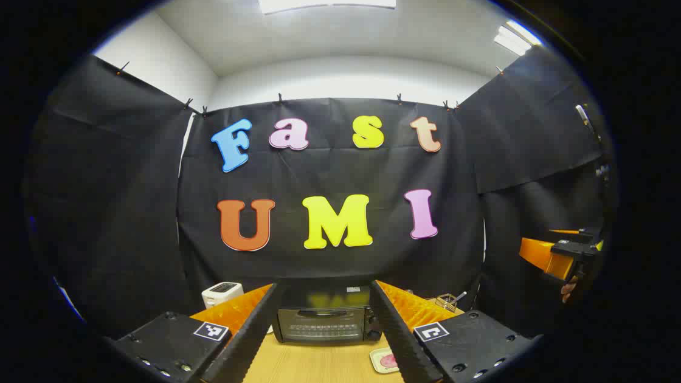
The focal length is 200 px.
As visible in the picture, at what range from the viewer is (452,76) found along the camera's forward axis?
1.25 meters

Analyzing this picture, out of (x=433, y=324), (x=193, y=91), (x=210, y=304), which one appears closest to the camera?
(x=433, y=324)

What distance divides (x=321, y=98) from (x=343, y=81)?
23.52 inches

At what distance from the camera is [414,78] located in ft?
4.20

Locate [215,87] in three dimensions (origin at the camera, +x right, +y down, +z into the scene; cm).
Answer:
(-127.9, -128.3, 145.4)

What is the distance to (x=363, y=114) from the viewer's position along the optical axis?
1054mm

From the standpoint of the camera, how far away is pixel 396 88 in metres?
1.29

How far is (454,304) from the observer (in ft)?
1.68

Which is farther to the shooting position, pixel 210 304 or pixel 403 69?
pixel 403 69

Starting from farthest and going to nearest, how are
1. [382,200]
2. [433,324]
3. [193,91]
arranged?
[193,91]
[382,200]
[433,324]

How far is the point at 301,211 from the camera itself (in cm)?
90.3

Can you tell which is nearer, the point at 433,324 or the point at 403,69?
the point at 433,324

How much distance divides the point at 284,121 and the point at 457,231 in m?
1.17

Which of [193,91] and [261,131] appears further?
[193,91]

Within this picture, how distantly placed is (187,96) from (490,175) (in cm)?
234.5

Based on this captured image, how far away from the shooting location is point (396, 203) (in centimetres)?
93.6

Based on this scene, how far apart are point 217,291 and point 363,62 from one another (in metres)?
2.21

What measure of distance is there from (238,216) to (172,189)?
0.42 metres

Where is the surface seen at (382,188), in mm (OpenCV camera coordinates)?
(214, -21, 964)

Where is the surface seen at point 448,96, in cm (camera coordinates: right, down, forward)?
(88.9, -88.2, 122.8)

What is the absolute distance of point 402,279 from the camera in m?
0.82

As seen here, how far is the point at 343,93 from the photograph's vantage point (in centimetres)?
118.9

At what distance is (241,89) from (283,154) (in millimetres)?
1216
